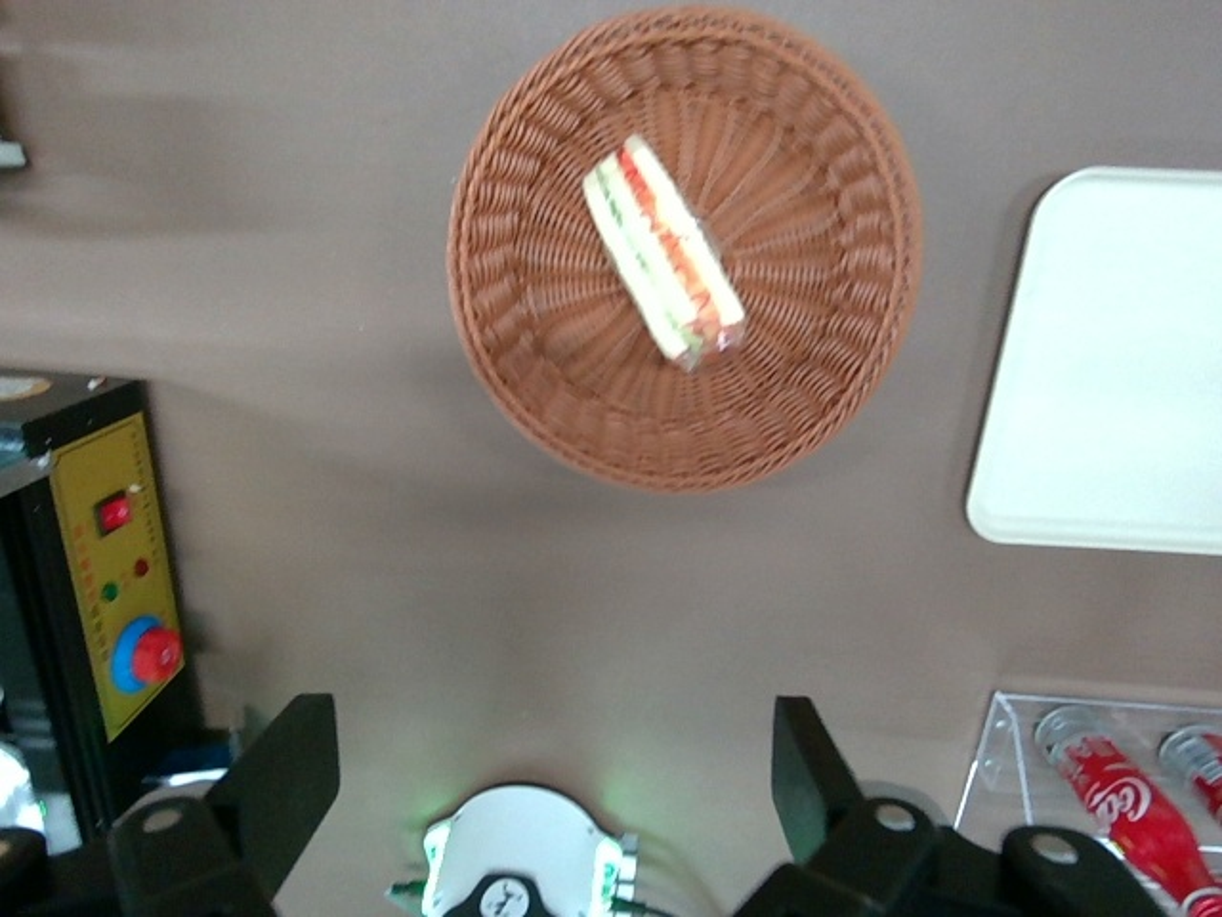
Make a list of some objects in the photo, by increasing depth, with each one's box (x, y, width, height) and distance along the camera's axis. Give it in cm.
wrapped sandwich: [582, 136, 163, 235], 41.7 cm
round wicker basket: [449, 8, 471, 483], 47.8 cm
red soda bottle: [1035, 705, 187, 212], 51.5 cm
black and yellow machine: [0, 369, 204, 481], 53.0 cm
white tray: [966, 168, 256, 386], 53.8 cm
clear plastic bin: [955, 692, 267, 183], 65.9 cm

